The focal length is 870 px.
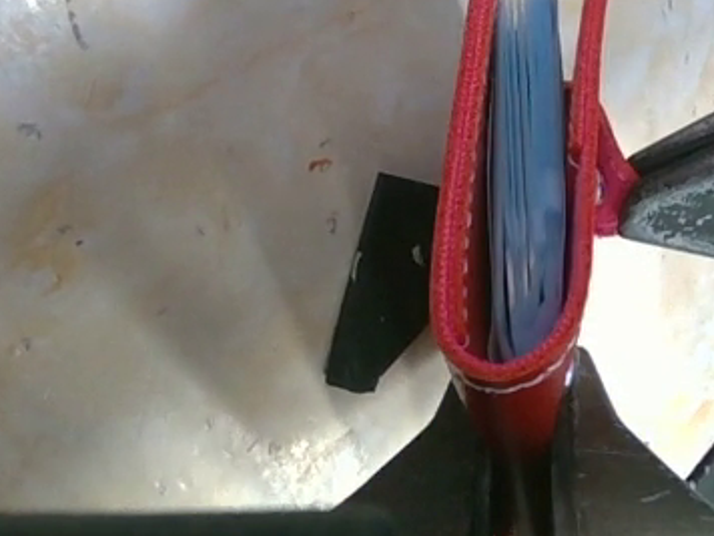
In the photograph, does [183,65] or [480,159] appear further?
[183,65]

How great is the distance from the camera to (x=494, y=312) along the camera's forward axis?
0.099 m

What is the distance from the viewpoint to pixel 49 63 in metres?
0.127

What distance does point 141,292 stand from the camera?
0.479 ft

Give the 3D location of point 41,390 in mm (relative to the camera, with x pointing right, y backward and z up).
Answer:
(-46, -141, -18)

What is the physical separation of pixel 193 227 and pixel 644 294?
0.150 m

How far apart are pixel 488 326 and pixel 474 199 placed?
0.048 feet

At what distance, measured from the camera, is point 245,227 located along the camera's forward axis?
0.154 metres

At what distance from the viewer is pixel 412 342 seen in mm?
187

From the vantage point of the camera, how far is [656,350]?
26.3 cm

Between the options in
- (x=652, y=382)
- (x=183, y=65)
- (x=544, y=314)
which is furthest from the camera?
(x=652, y=382)

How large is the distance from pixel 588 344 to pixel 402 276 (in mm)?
81

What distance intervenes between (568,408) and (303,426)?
79mm

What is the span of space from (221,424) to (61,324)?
37 mm

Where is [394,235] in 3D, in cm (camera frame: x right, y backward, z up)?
(0.8, -17.4, 0.6)

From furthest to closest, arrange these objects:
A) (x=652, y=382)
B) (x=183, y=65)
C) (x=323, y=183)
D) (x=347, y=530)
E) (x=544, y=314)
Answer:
(x=652, y=382) → (x=323, y=183) → (x=183, y=65) → (x=544, y=314) → (x=347, y=530)

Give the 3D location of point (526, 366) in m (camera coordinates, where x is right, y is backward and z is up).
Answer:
(0.018, -0.091, -0.010)

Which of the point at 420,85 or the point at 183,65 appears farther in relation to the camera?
the point at 420,85

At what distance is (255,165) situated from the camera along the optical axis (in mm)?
152

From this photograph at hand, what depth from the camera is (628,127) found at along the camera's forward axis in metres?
0.217

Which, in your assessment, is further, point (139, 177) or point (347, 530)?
point (139, 177)

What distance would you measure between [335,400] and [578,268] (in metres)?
0.094

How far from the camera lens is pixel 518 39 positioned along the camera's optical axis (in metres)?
0.118
